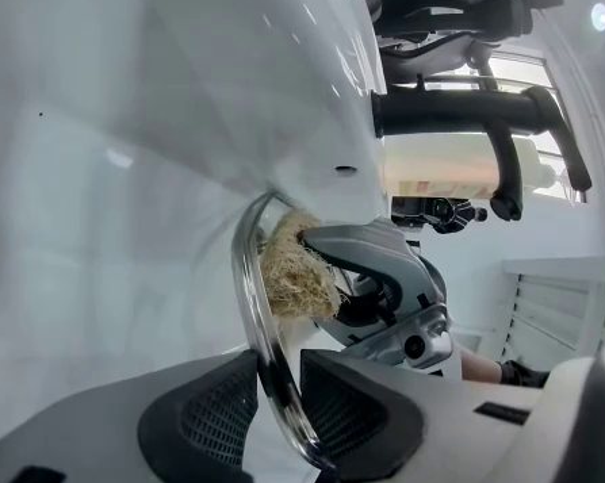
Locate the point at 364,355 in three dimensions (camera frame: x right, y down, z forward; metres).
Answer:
(0.056, 0.099, 0.164)

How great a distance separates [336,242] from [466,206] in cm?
268.5

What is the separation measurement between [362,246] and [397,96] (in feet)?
0.47

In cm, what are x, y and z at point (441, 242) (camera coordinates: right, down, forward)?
(223.0, 0.6, 302.4)

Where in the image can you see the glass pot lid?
(253, 298)

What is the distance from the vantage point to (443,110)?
143 mm

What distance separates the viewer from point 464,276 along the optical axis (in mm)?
2845

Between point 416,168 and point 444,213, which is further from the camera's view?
point 444,213

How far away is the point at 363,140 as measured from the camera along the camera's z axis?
0.15 m

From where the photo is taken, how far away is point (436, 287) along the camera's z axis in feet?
0.45

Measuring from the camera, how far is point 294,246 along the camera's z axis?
0.421ft

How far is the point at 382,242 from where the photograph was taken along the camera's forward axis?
0.14 metres

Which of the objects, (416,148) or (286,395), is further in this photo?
(416,148)

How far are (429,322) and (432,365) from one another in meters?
0.03

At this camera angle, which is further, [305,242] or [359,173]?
[359,173]

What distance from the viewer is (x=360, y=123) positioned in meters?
0.14

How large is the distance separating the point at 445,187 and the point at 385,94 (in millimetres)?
158

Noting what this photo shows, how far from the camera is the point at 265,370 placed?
0.09 m
